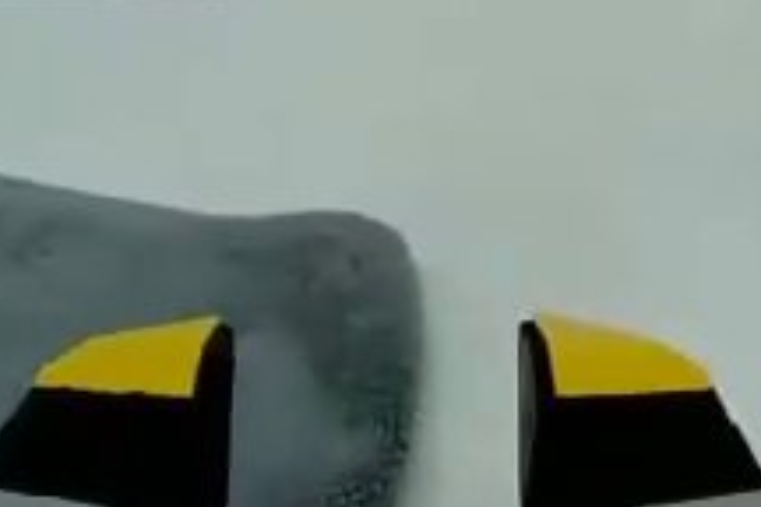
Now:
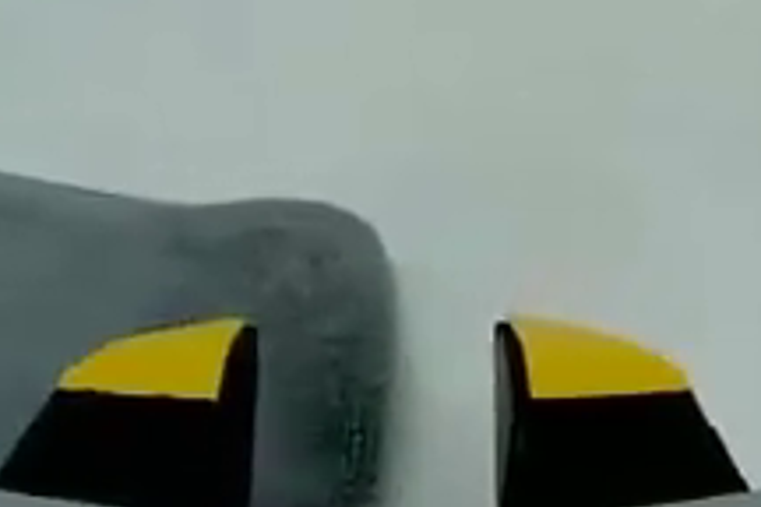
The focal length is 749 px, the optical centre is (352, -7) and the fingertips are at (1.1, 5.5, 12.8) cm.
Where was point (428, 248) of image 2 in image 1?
[449, 257]
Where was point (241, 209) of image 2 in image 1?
[289, 220]
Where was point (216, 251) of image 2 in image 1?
[262, 258]
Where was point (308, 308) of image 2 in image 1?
[349, 306]
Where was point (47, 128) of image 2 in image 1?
[99, 148]
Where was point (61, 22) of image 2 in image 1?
[104, 48]
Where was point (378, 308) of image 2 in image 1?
[405, 308]
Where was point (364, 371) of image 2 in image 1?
[394, 369]
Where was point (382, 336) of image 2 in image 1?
[409, 335]
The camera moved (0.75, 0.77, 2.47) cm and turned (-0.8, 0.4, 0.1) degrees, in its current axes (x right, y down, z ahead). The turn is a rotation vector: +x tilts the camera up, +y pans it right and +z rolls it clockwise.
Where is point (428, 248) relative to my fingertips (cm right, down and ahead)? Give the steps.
In image 1: (449, 257)
Lens distortion: too large to triangulate
Depth ≈ 16.8 cm
Right of the camera ≈ 1.8 cm
Down from the camera ≈ 6.0 cm
Offset = (right, down, depth) − fingertips = (1.8, 6.0, 16.8) − (1.1, 5.5, 12.8) = (0.7, 0.5, 4.0) cm
Is that point where the fingertips would close? no
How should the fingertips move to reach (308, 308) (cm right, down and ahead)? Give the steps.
In image 1: (349, 306)
Lens distortion: too large to triangulate
Depth ≈ 15.3 cm
Right of the camera ≈ -1.0 cm
Down from the camera ≈ 6.9 cm
Offset = (right, down, depth) − fingertips = (-1.0, 6.9, 15.3) − (1.1, 5.5, 12.8) = (-2.1, 1.4, 2.5) cm
Is that point where the fingertips would close? no
